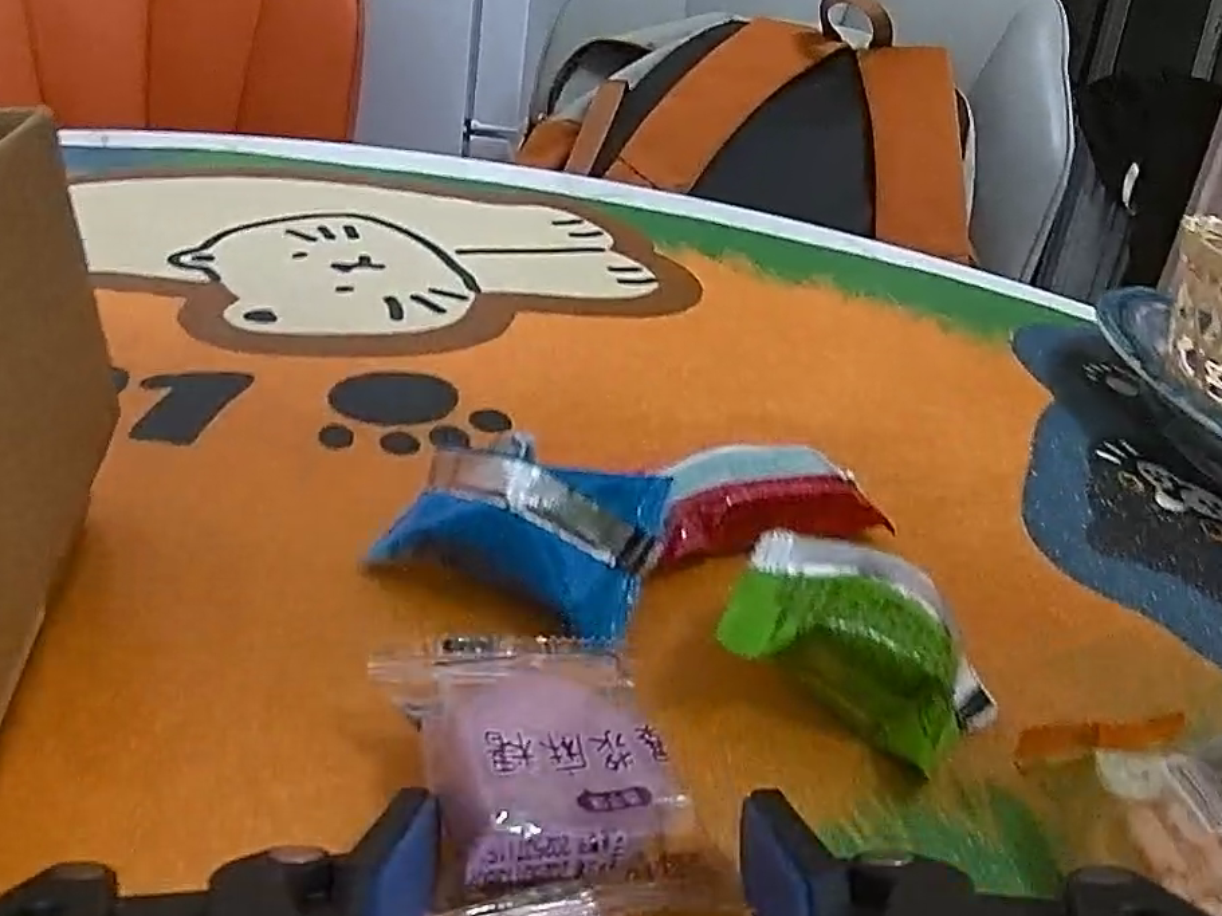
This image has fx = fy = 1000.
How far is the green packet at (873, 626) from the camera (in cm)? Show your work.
Real size ≈ 3.4 cm
Opposite edges: (822, 704), (914, 566)
Size in the image = √((914 - 822)² + (704 - 566)²) = 166 px
Depth = focal length × real size / size in the image = 1000 × 3.4 / 166 = 20.5 cm
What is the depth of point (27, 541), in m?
0.161
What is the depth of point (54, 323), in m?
0.166
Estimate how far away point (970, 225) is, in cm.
69.4
